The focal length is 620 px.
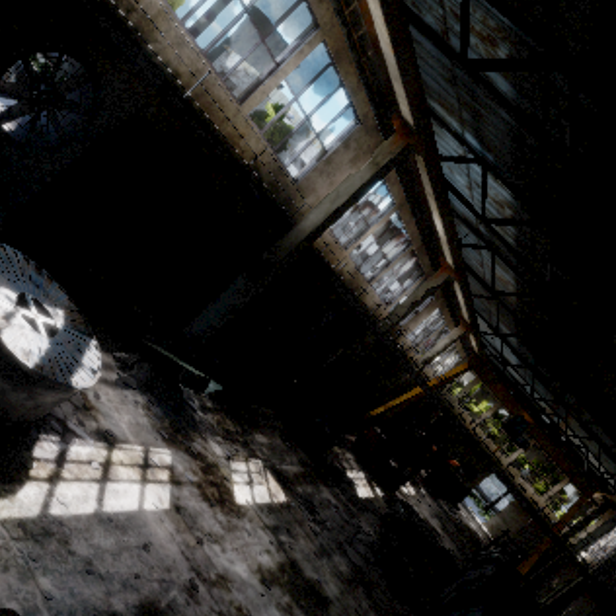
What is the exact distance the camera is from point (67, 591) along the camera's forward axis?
19.5 ft

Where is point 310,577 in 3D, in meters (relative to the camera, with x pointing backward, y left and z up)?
(-11.17, -0.04, -5.13)

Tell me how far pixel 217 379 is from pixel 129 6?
8.18 m

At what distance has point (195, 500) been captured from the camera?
9854 millimetres

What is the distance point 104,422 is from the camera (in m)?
9.45

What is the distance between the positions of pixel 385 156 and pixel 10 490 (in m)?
12.5

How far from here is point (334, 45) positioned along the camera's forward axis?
17.1m

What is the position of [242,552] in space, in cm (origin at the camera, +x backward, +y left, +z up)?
(-972, 108, -400)

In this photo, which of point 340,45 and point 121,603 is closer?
point 121,603

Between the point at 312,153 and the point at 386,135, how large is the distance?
43984 millimetres

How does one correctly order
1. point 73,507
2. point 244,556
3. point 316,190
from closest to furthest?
1. point 73,507
2. point 244,556
3. point 316,190

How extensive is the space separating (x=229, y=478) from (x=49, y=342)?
510cm

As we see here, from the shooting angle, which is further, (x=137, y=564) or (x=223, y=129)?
(x=223, y=129)

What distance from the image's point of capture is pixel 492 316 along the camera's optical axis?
3744cm

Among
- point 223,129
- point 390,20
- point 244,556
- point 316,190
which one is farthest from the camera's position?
point 316,190

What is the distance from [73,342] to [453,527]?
96.5 ft

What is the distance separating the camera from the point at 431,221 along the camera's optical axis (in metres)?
28.4

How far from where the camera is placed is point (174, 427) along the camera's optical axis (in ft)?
37.7

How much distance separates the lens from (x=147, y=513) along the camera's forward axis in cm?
833

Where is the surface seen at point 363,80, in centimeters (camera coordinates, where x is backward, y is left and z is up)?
(-1860, -157, 608)

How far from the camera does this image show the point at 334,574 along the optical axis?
12.3 meters

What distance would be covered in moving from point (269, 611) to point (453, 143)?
1612cm
